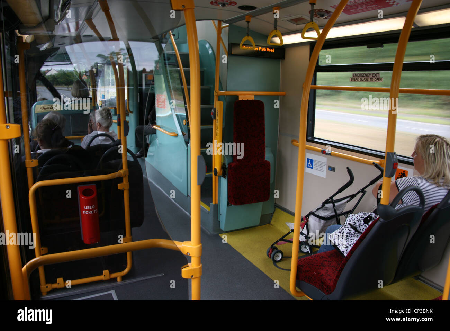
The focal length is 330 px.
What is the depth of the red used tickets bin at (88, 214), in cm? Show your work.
Opposite edges: (86, 184), (91, 244)
Actual size ≈ 38.6 cm
Size in pixels = √((91 − 86)² + (244 − 184)²) = 60 px
Depth = focal length × actual size ÷ size in pixels = 330 × 38.6 ÷ 60 = 212.3 cm
